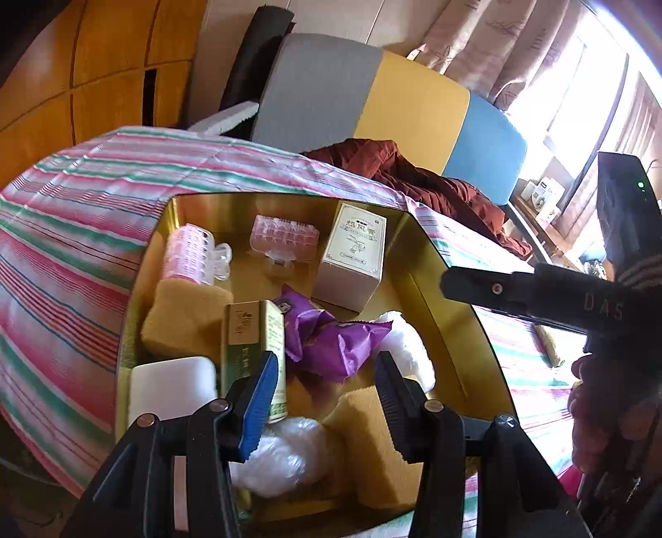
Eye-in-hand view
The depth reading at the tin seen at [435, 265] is 25.8 centimeters.
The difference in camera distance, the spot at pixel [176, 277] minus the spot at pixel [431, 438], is 10.5 centimeters.
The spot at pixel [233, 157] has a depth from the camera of 38.3 centimeters.
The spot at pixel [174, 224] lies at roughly 22.1 centimeters from the camera.
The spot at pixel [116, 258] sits 20.2 centimeters from the camera.
